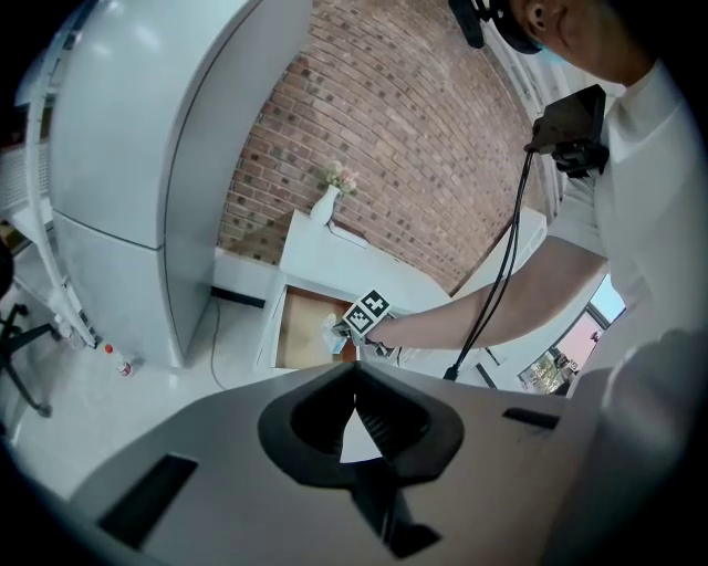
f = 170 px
The distance between the camera and the open drawer located at (305, 326) comes out to 25 in.
From the viewpoint of this photo, the surface at (342, 158) is 32 in away.
Of the two, the surface at (462, 138) and the surface at (230, 148), the farther is the surface at (462, 138).
The surface at (221, 174) is at a depth of 20 in.
Of the surface at (456, 194) and the surface at (388, 145), the more distant from the viewpoint is the surface at (456, 194).
The camera sees the surface at (408, 191) at a depth of 41 in.
